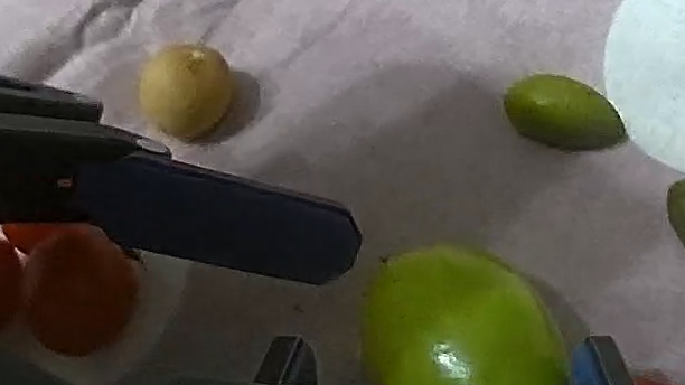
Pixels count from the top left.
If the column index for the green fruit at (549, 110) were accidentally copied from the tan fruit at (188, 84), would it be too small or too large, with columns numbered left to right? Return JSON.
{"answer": "too small"}
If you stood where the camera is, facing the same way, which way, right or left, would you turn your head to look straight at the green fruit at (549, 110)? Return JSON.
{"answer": "right"}
